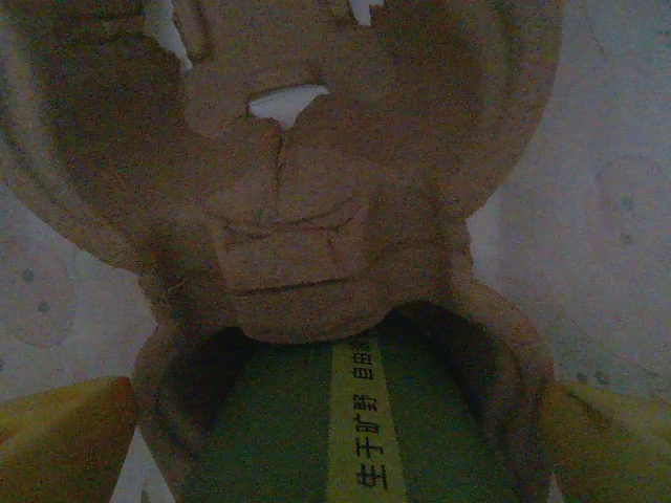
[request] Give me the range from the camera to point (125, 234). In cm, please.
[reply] about 9.3cm
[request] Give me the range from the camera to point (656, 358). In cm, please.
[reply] about 13.8cm
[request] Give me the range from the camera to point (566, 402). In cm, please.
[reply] about 8.5cm
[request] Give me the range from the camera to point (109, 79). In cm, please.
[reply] about 9.4cm
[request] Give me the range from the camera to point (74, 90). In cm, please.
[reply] about 8.6cm
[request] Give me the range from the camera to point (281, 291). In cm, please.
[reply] about 9.4cm
